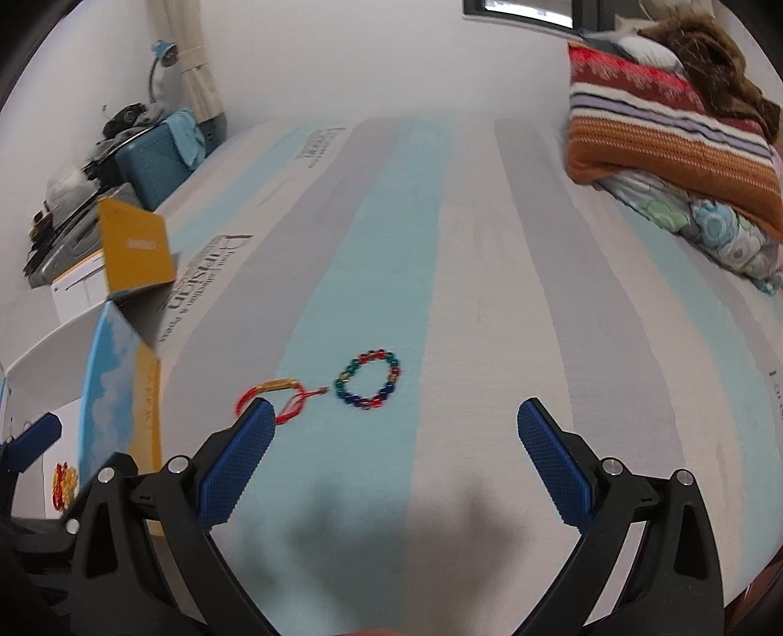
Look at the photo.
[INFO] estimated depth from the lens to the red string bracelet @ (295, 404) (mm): 267
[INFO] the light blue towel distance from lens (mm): 783
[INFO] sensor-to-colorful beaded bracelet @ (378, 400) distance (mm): 270
